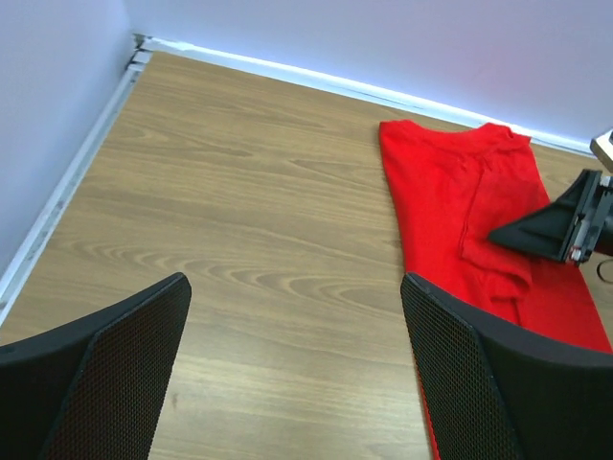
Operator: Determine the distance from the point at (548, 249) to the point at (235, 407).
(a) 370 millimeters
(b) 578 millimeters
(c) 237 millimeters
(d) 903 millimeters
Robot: (a)
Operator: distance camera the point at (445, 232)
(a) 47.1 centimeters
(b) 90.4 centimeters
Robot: (a)
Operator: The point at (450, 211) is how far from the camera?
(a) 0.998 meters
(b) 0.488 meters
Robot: (b)
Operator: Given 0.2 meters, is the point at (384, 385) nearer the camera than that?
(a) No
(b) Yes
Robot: (a)
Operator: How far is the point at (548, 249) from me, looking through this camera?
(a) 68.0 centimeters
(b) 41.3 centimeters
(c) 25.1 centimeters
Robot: (b)
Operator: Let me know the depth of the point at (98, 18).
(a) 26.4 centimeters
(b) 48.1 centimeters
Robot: (b)
